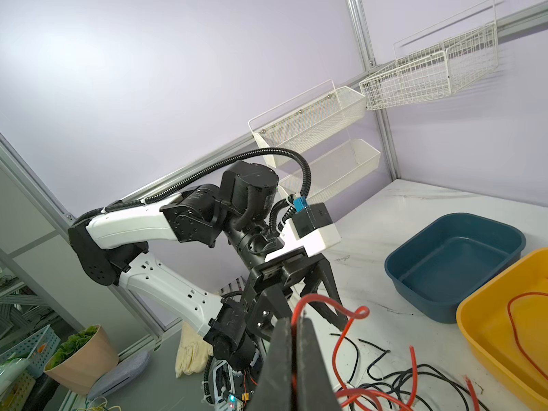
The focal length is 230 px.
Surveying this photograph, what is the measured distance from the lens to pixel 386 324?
45.8cm

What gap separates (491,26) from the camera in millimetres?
429

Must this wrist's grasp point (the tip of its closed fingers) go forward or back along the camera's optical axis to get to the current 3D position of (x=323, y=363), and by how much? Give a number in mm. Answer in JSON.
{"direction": "back", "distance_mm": 26}

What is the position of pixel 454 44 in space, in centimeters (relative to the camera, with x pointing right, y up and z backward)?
(43.1, 35.9, -50.6)

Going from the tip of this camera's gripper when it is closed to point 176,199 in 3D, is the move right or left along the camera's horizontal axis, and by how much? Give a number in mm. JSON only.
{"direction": "left", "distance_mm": 151}

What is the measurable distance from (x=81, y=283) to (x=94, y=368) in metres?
0.310

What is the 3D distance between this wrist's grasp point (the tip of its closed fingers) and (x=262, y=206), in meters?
0.210

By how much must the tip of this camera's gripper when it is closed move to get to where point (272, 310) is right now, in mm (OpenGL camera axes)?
(-7, -54, -149)

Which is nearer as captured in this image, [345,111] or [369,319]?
[369,319]

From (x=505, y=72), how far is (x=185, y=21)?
0.781m

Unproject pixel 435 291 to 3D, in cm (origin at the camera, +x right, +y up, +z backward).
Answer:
(33.7, -16.7, -45.8)

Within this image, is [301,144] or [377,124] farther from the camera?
[377,124]

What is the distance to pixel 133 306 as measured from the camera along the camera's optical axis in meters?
0.732

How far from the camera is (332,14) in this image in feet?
2.343

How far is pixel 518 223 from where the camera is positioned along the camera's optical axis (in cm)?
49.1

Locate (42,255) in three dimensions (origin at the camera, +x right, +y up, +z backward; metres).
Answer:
(-0.756, -0.153, -0.824)

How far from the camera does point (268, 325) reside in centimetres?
27.1

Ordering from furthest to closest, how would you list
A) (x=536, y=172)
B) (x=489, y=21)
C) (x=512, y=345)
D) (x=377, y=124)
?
1. (x=377, y=124)
2. (x=536, y=172)
3. (x=489, y=21)
4. (x=512, y=345)

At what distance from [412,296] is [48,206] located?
0.852 meters

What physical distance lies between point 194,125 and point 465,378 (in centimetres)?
77.5

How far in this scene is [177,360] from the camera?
2.077ft

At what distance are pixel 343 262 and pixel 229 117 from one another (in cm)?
52.2

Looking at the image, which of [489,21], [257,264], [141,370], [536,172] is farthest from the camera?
[141,370]

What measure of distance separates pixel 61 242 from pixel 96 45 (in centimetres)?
60.6

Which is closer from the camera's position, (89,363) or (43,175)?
(43,175)

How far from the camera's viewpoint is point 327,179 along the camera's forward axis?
0.811m

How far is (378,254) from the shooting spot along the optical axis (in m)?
0.618
